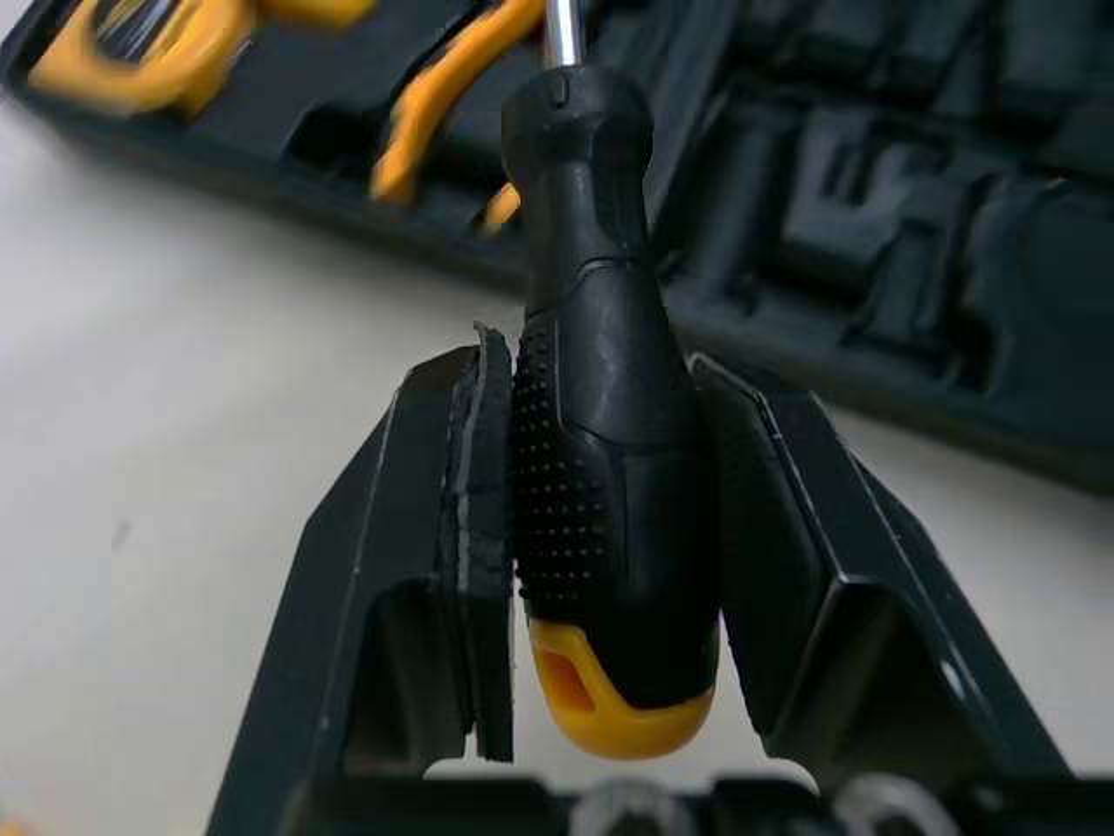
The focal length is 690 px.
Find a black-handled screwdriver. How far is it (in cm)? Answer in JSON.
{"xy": [601, 436], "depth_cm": 7.8}
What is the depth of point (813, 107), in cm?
20.7
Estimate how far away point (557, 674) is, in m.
0.079
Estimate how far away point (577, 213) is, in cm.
9.5
